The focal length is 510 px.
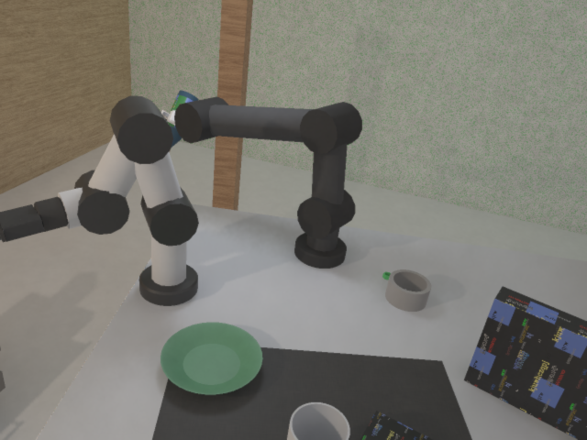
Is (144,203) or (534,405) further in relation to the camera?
(144,203)

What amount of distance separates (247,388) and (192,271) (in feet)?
1.04

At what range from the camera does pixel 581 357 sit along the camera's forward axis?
809 millimetres

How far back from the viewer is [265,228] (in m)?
1.37

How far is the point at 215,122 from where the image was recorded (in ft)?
3.99

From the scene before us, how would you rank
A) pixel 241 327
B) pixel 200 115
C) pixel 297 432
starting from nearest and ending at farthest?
pixel 297 432 < pixel 241 327 < pixel 200 115

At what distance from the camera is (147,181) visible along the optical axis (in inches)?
36.20

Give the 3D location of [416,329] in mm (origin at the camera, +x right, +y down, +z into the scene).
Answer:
(259, 230, 1068)

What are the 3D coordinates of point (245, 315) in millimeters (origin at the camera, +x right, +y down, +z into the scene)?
(-99, 197, 1042)

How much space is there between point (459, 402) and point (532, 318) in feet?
0.66

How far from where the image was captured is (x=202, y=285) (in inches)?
43.90

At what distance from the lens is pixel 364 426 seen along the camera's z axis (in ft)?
2.73

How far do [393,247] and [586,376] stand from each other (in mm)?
611

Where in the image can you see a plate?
(211, 357)

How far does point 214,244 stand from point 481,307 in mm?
655

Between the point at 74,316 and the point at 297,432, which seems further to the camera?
the point at 74,316

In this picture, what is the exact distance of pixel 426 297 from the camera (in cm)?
111.6

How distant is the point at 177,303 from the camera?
40.98 inches
